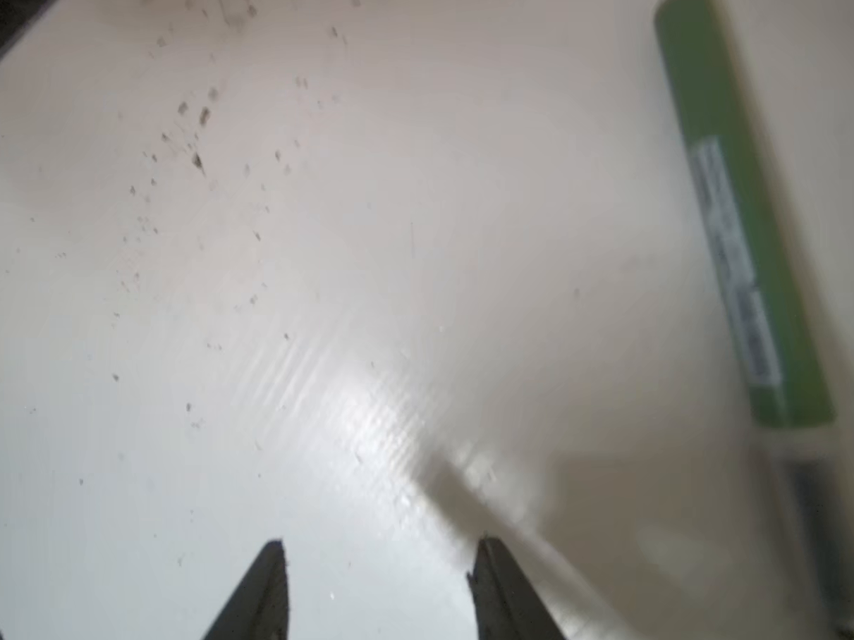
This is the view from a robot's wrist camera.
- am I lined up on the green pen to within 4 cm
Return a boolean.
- False
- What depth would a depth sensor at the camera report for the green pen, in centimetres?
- 8.7 cm
